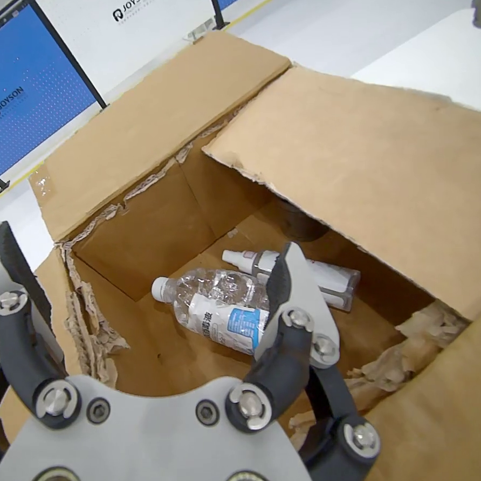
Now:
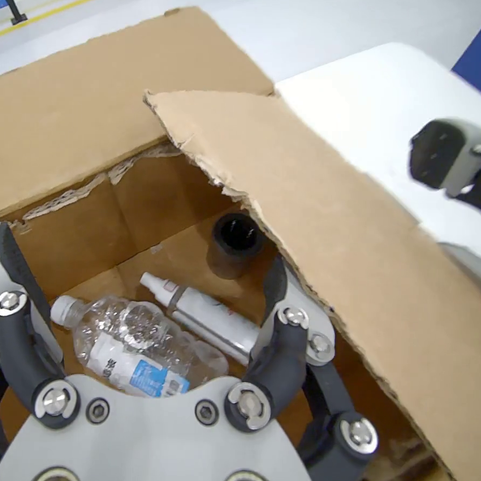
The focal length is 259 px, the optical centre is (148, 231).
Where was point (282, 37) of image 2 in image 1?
[351, 46]
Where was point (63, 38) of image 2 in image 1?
hidden
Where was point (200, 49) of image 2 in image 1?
[244, 66]
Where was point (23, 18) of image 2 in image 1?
[109, 106]
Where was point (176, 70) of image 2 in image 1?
[226, 87]
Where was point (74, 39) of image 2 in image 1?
hidden
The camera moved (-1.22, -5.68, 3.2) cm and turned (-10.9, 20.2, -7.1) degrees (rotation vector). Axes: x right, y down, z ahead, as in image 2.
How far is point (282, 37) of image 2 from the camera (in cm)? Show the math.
In image 1: (351, 46)
Lens distortion: too large to triangulate
Depth ≈ 157.9 cm
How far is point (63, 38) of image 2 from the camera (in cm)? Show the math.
In image 1: hidden, so can't triangulate
Depth ≈ 182.8 cm
